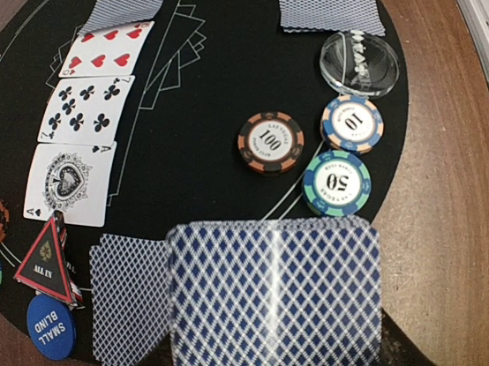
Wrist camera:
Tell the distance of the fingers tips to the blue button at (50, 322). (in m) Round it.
0.18

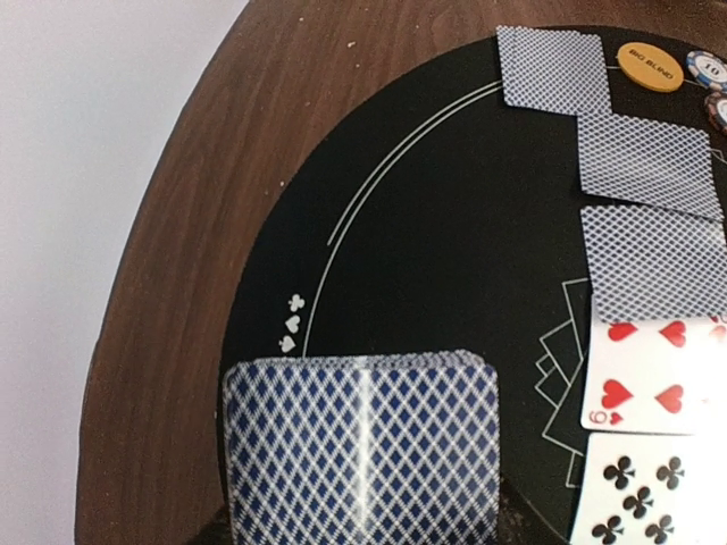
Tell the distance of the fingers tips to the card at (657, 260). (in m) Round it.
0.16

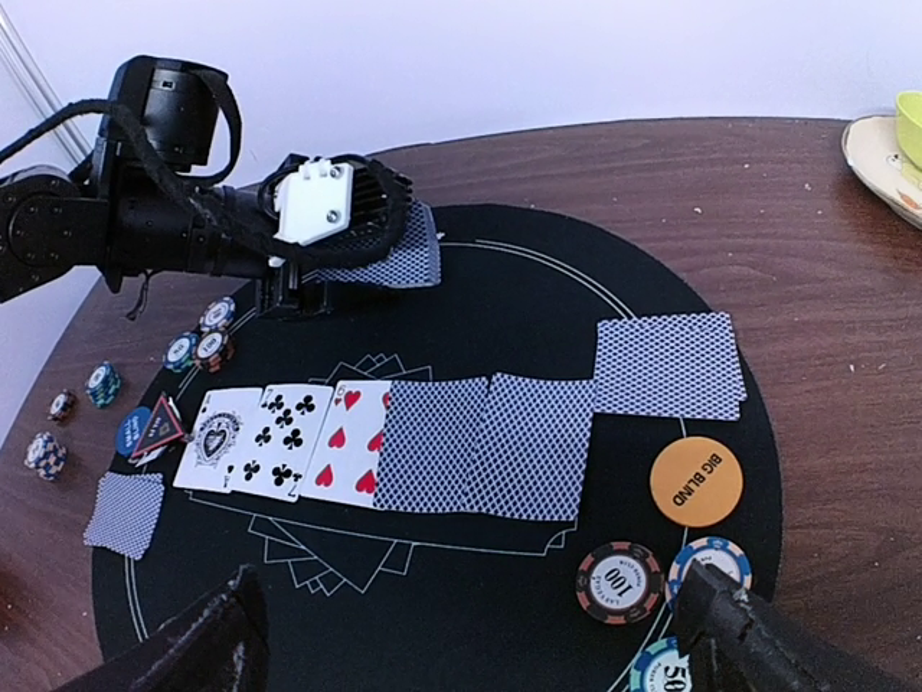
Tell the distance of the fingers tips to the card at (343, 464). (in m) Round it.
0.21

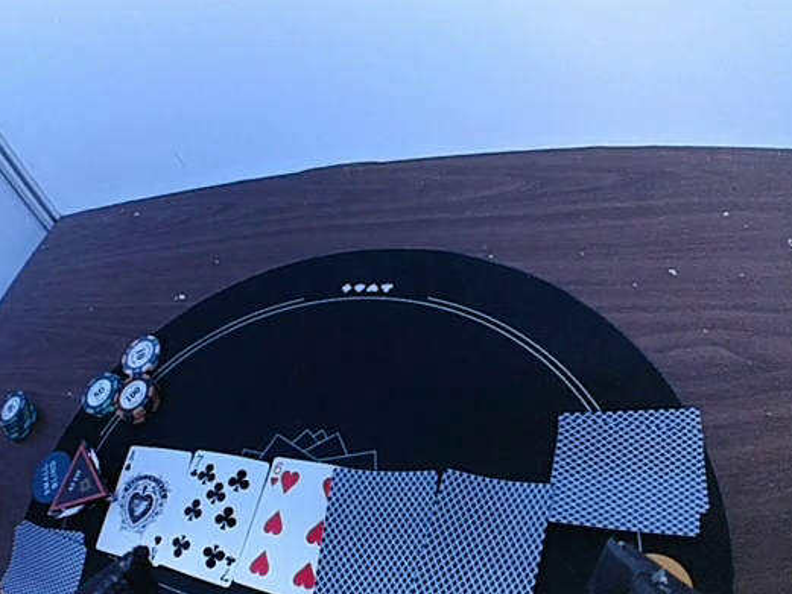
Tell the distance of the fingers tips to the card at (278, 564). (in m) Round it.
0.21

